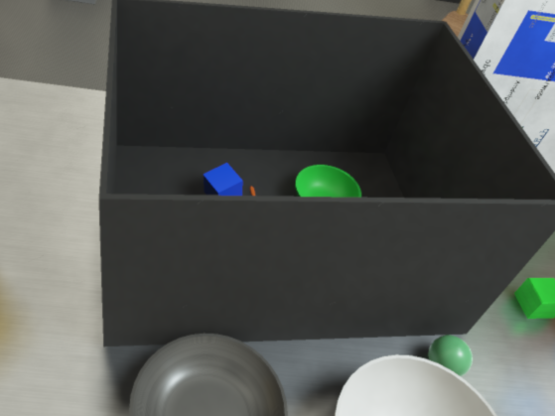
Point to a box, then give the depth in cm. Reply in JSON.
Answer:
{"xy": [551, 49], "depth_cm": 68.7}

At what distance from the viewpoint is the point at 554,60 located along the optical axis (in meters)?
0.699

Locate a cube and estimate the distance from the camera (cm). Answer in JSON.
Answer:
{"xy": [540, 298], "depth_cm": 67.9}

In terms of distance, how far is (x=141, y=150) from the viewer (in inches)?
29.62

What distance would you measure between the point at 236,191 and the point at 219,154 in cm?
10.3

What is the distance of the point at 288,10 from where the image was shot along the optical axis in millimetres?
644

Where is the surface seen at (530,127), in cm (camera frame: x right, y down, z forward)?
(33.6, -10.8, 77.8)

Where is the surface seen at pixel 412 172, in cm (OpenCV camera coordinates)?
(17.9, -4.9, 77.1)

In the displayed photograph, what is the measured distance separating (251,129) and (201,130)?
0.070m

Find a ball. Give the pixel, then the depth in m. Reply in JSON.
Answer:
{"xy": [451, 353], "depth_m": 0.597}

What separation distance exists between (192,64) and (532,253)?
1.385ft

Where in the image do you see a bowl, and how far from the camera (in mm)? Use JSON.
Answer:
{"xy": [208, 408], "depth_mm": 541}

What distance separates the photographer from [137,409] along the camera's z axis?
1.664 ft

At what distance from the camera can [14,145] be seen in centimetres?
71.5

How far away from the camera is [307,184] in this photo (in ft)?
2.489

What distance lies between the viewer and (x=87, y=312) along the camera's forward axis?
583 mm

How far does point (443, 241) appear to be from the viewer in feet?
1.697
